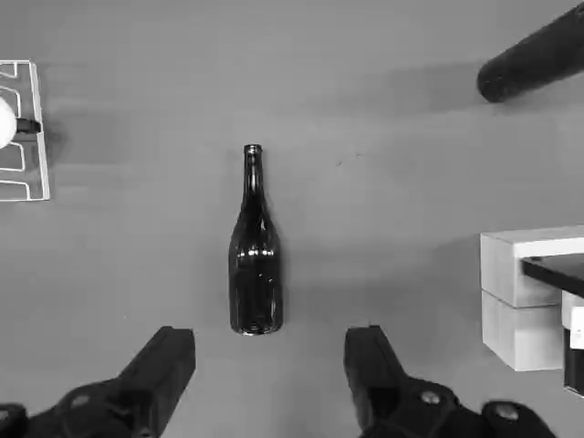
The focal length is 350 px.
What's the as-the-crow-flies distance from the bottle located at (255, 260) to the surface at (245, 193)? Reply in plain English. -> The real-world distance between the bottle located at (255, 260) and the surface at (245, 193) is approximately 109mm.
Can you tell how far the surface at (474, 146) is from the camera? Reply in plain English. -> In this image, the depth of the surface at (474, 146) is roughly 588mm.
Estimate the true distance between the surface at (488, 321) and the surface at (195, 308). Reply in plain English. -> From the surface at (488, 321) to the surface at (195, 308) it is 506mm.
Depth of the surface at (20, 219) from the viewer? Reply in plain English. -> In this image, the depth of the surface at (20, 219) is roughly 607mm.
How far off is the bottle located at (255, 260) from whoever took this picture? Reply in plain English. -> As far as I can tell, the bottle located at (255, 260) is 539mm from the camera.
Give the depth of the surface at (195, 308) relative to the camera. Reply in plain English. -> The camera depth at the surface at (195, 308) is 622mm.
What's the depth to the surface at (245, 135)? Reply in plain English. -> The surface at (245, 135) lies at roughly 589mm from the camera.
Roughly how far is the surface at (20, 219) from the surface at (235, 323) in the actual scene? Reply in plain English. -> The actual distance between the surface at (20, 219) and the surface at (235, 323) is close to 422mm.
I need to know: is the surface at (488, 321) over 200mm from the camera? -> Yes
